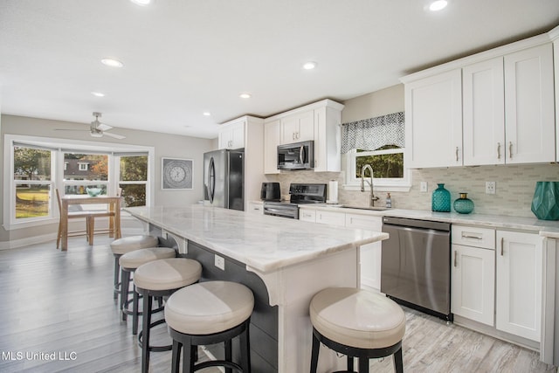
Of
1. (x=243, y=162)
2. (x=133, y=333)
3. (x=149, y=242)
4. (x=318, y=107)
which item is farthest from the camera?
(x=243, y=162)

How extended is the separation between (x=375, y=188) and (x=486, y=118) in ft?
4.63

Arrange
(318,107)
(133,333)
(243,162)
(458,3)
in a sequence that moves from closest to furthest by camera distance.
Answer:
(458,3) < (133,333) < (318,107) < (243,162)

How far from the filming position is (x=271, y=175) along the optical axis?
4.87 m

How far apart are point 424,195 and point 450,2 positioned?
1.89 metres

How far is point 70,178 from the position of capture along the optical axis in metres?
5.69

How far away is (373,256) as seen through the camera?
9.29 feet

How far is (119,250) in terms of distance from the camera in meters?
2.31

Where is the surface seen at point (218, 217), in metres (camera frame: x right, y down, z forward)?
(-0.50, 0.25, 2.16)

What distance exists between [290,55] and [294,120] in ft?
5.40

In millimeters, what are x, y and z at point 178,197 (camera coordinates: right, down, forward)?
(-2515, 283, 6547)

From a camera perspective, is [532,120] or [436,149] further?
[436,149]

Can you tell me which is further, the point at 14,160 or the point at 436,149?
the point at 14,160

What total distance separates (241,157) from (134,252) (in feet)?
8.90

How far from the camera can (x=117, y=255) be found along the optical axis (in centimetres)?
246

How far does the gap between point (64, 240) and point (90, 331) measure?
10.9ft

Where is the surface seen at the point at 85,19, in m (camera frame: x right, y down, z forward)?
(-1.45, -1.24, 1.95)

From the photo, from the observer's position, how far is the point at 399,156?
3.31 m

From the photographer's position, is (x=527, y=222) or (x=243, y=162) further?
(x=243, y=162)

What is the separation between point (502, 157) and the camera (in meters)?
2.22

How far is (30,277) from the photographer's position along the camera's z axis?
10.8 feet

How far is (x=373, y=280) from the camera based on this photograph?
2.83 meters

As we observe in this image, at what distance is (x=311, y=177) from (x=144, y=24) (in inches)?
116
